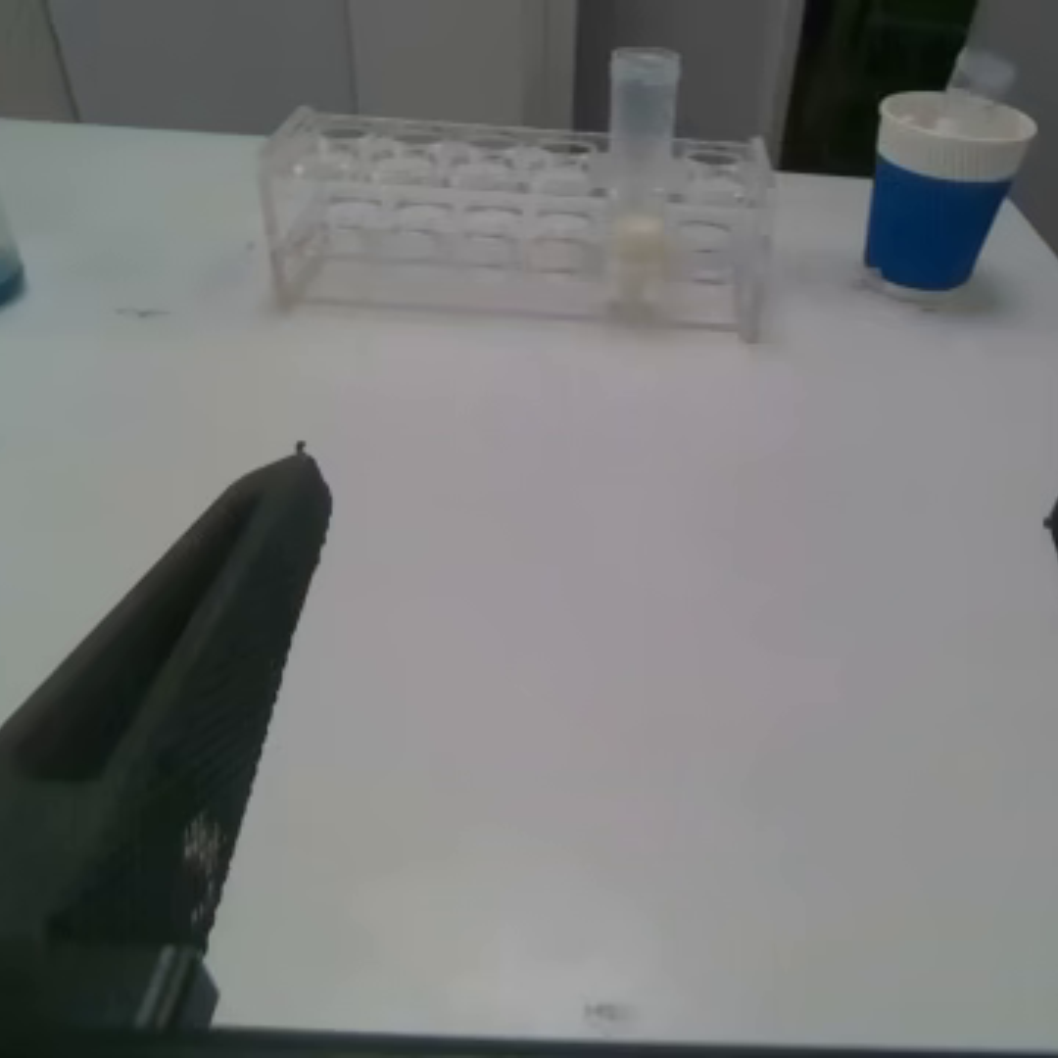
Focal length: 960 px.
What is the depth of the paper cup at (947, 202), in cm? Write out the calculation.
Actual span ≈ 10.0 cm
Opposite edges: (936, 297), (961, 99)
Span in pixels = √((961 - 936)² + (297 - 99)²) = 200 px
Distance from the camera = focal length × actual span / span in pixels = 960 × 10.0 / 200 = 48.0 cm
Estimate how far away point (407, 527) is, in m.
0.349
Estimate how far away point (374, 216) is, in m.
0.491
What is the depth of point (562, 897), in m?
0.241
